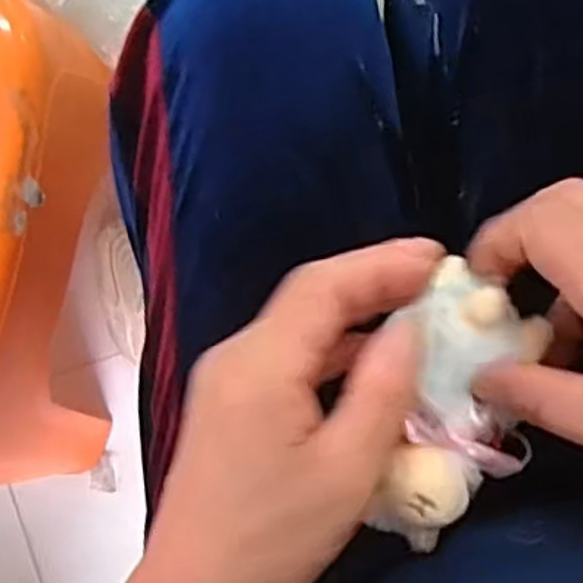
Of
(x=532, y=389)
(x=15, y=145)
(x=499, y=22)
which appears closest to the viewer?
(x=532, y=389)

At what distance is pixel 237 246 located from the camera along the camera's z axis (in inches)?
14.17

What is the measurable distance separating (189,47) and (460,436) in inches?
7.59

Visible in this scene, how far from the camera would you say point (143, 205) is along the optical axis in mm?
395

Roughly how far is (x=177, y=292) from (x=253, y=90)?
90mm

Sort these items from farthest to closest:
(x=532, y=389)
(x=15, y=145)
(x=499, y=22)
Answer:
(x=15, y=145)
(x=499, y=22)
(x=532, y=389)

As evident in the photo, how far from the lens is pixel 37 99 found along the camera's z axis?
1.626 ft

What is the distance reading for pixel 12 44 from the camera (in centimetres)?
48.9

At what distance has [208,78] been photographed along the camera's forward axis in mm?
355

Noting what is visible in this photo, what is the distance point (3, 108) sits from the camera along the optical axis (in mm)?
479

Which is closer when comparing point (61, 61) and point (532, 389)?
point (532, 389)

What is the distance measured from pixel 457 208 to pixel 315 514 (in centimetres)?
17.7

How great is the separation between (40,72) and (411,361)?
31.1cm

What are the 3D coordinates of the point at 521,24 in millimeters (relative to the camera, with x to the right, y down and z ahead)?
(87, -101, 343)

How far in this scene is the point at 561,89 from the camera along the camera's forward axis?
0.344 meters

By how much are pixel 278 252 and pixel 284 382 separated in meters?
0.098

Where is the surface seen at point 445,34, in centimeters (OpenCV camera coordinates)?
(6.2, -10.4, 36.3)

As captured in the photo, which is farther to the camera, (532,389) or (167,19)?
(167,19)

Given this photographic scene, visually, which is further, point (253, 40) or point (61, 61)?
point (61, 61)

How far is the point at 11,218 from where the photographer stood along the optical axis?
0.489 meters

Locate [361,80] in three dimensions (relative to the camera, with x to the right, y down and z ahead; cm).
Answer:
(2.8, -8.7, 36.7)

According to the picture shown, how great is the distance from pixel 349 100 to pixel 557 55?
0.081 m

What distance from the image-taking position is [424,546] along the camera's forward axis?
360 millimetres
